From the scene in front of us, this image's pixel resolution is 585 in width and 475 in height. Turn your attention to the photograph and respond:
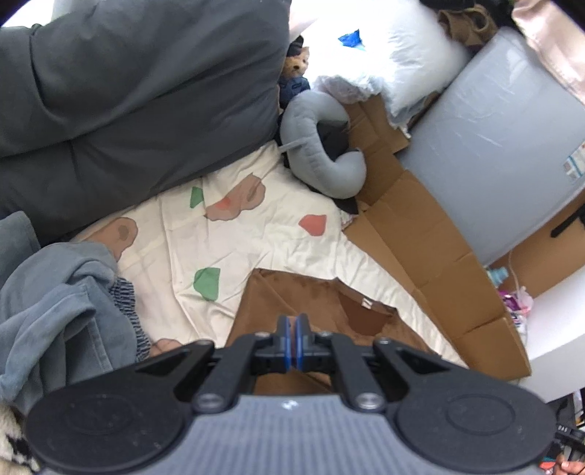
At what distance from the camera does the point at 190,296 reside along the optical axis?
0.425 m

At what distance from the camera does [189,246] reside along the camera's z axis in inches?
18.58

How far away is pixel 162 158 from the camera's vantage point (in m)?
0.430

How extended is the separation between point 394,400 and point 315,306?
0.463m

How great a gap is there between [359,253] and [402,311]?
185 mm

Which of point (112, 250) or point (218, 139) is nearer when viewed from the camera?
point (112, 250)

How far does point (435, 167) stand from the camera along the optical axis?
23.99 inches

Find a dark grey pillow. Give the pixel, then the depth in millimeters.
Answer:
(128, 91), 289 millimeters

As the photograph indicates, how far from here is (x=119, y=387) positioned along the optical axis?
0.052 m

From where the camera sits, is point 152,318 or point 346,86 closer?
point 152,318

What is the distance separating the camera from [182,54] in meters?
0.302

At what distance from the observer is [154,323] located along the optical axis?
38.3cm

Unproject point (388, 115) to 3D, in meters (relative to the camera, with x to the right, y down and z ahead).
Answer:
(0.251, -0.352, 0.567)

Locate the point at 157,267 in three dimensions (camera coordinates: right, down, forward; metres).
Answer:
(-0.229, 0.021, 0.428)

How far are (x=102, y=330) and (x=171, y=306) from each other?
0.148 metres

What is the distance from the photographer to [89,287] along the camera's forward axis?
0.274 m

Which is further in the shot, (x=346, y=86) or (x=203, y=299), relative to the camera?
(x=346, y=86)

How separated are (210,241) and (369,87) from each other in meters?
0.521
